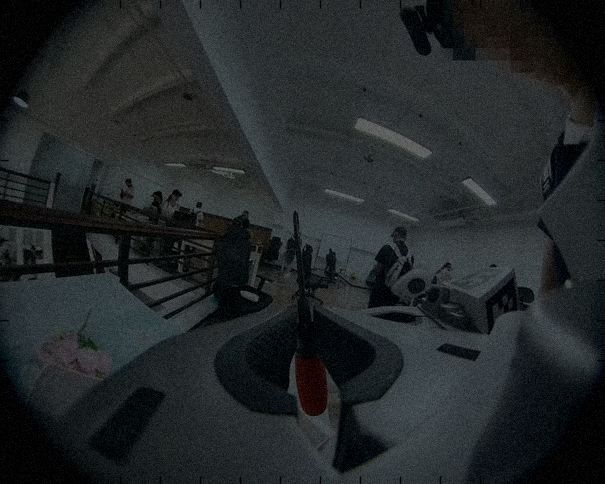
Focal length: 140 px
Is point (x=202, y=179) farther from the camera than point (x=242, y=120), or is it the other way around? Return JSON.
{"estimate": "point (x=202, y=179)"}

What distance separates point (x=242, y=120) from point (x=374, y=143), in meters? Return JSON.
{"estimate_m": 2.68}

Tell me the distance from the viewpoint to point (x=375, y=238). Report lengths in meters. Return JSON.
{"estimate_m": 5.48}

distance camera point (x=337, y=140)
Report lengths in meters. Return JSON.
{"estimate_m": 2.75}

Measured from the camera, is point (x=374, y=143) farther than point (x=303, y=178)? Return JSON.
{"estimate": false}

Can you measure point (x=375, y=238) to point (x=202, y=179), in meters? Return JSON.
{"estimate_m": 7.55}

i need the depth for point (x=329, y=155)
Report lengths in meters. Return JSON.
{"estimate_m": 3.43}

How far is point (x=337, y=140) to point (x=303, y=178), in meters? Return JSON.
{"estimate_m": 2.22}

